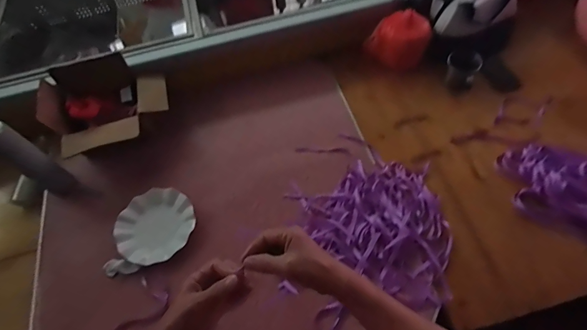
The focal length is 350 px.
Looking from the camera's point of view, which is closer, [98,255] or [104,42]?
[98,255]

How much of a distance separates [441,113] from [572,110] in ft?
2.080

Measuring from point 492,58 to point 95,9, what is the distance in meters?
2.453

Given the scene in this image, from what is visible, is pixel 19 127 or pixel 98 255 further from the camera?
pixel 19 127

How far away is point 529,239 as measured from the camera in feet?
2.381

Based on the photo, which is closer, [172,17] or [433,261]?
[433,261]

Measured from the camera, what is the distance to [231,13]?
194.9 centimetres

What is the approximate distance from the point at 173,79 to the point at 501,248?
2.989 feet

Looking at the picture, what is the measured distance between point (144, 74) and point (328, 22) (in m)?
0.539

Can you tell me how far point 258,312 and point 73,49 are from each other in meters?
1.286

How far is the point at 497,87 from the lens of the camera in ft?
3.184

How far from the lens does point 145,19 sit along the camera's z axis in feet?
3.986

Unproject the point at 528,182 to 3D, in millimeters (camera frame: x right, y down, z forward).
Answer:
(546, 40, 807)

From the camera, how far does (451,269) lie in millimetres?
746

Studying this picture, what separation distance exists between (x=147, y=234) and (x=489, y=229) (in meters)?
0.777

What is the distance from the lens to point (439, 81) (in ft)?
3.186

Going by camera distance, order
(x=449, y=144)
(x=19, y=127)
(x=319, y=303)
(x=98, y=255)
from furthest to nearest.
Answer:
(x=19, y=127), (x=449, y=144), (x=98, y=255), (x=319, y=303)

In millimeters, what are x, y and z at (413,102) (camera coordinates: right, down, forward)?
(333, -172, 963)

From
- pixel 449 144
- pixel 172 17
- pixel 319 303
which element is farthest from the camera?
pixel 172 17

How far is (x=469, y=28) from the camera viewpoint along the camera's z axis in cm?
93.4

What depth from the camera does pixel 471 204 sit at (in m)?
0.793

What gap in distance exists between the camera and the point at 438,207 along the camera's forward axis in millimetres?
810

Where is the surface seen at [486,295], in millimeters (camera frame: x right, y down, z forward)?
(393, 265, 707)
